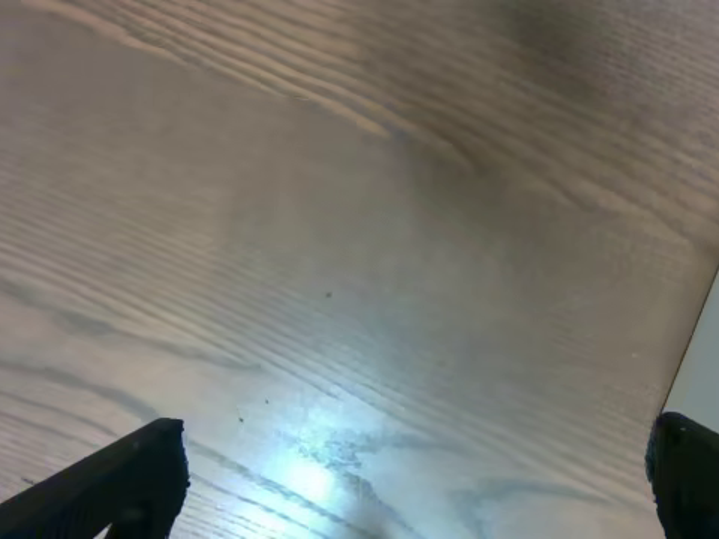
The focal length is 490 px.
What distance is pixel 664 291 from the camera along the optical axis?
0.314m

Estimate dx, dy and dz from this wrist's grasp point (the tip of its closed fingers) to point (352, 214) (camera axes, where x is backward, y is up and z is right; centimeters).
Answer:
(-24.1, 7.1, -1.2)

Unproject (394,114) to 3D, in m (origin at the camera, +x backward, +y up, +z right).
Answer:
(-0.334, 0.107, 0.025)

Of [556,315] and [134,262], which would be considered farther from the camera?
[134,262]

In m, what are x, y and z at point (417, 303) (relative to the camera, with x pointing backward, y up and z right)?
(-0.330, -0.023, 0.040)

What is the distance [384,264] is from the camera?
33.3 cm

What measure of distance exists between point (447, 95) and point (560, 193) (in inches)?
4.09

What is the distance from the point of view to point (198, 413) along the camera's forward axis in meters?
0.344

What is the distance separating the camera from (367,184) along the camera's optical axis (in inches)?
13.20

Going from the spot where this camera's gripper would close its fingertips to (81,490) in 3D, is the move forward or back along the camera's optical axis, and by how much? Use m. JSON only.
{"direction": "back", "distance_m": 0.022}

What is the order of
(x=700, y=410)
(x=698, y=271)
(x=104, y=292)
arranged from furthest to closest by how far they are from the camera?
1. (x=104, y=292)
2. (x=698, y=271)
3. (x=700, y=410)

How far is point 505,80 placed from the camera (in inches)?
12.89

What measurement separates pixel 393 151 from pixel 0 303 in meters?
0.290

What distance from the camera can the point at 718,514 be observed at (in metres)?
0.073

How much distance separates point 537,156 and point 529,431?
0.189 metres

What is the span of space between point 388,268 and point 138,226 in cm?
17.5

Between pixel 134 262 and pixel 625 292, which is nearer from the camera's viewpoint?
pixel 625 292

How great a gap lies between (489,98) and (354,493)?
0.940ft

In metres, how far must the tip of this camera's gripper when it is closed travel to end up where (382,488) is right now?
0.262

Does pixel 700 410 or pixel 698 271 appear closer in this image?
pixel 700 410

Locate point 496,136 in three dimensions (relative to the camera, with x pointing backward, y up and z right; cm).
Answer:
(-32.7, 9.1, 9.5)

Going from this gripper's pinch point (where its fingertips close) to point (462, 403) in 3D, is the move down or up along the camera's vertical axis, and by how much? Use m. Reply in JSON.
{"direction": "down", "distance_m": 0.057}

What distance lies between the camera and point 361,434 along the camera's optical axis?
1.090 ft

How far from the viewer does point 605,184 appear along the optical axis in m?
0.319

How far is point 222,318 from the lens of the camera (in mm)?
343

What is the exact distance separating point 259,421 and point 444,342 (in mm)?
137

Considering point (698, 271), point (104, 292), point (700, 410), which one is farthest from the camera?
point (104, 292)
